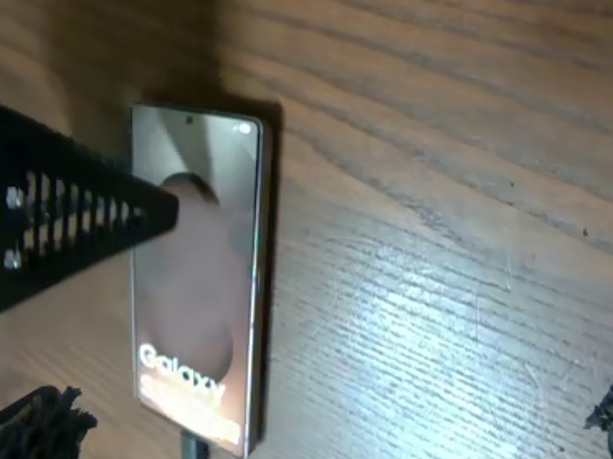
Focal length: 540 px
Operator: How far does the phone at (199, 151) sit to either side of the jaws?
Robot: Left 53 mm
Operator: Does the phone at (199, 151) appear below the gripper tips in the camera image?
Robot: No
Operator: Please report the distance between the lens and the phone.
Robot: ~228 mm
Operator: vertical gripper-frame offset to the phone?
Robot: Up 2 mm
